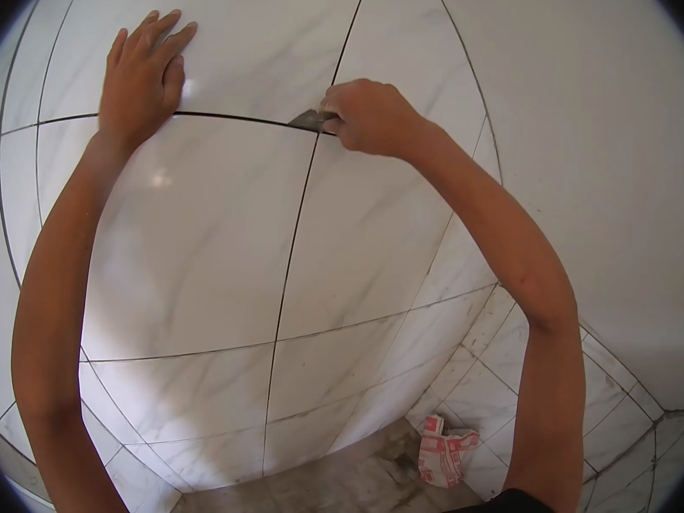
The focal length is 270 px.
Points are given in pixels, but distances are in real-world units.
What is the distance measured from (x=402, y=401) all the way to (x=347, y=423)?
44.7 cm

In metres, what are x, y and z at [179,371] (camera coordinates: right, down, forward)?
(-0.315, 0.223, 0.406)

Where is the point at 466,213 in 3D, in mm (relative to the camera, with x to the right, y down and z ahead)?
(123, -43, 240)

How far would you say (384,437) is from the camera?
145.5 centimetres

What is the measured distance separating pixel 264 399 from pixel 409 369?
66.6 cm

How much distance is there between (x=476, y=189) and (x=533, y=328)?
16.9 cm

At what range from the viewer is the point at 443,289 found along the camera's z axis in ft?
2.61

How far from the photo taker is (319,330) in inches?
22.11

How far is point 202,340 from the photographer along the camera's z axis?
40.4 cm

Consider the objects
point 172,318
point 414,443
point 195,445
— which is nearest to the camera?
point 172,318

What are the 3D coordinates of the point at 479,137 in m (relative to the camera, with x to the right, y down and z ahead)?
(0.320, -0.278, 0.513)

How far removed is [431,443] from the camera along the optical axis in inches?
48.14

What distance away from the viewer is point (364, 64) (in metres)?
0.52

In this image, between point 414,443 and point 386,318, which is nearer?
point 386,318

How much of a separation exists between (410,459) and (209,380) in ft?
5.01

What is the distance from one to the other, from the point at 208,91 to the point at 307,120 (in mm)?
131

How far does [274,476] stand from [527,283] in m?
1.50

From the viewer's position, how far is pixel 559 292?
0.20 meters

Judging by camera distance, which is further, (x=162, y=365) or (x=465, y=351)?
(x=465, y=351)

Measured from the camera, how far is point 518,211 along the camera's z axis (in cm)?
21.8

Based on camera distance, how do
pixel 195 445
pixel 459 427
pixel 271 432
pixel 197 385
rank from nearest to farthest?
pixel 197 385
pixel 195 445
pixel 271 432
pixel 459 427

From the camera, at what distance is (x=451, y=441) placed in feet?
3.62

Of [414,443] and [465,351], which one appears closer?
[465,351]
